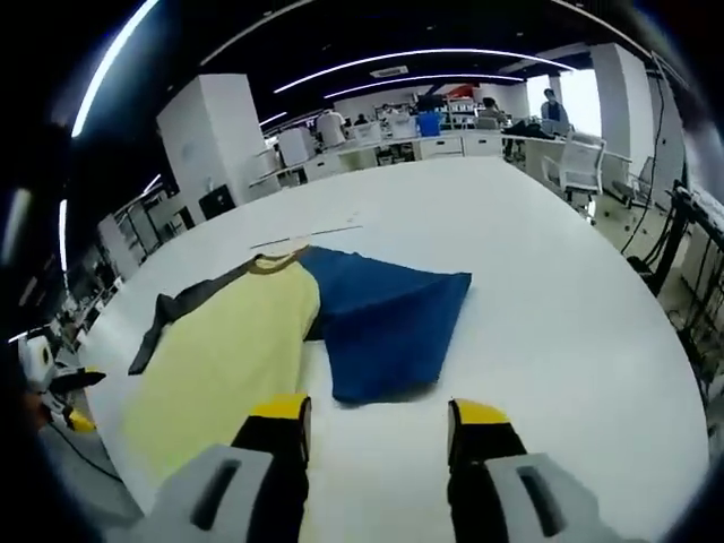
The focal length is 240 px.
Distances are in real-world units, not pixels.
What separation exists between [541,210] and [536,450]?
421 millimetres

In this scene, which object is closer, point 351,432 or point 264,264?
point 351,432

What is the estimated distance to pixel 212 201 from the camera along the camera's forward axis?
212.8 centimetres

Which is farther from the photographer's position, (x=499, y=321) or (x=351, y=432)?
(x=499, y=321)

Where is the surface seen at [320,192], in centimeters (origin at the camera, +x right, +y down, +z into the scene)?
(-18.7, -33.2, 75.1)

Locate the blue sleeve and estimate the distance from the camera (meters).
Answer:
(390,328), 0.210 meters

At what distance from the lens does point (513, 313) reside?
0.209 metres

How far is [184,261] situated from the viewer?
639 mm

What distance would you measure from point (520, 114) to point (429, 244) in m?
4.779

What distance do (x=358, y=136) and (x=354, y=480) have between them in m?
2.403

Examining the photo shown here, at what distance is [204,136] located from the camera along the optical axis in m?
1.800

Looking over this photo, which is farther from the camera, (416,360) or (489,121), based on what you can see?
(489,121)

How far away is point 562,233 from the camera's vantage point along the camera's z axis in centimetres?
29.3

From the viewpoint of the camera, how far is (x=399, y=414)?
6.41 inches

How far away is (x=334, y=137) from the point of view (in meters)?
3.641

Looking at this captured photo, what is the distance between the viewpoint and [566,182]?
132.5cm

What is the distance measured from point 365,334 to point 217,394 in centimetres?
18.0

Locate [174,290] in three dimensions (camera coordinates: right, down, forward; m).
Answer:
(-0.540, 0.000, 0.474)
